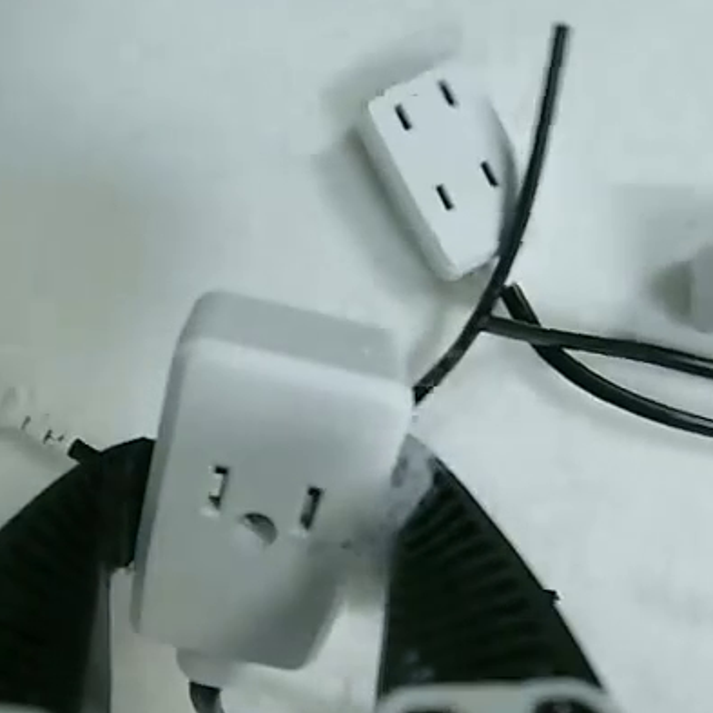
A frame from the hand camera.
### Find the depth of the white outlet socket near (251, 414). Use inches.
4.3 inches

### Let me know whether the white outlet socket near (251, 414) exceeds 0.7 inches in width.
yes

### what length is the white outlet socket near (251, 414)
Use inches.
2.1 inches

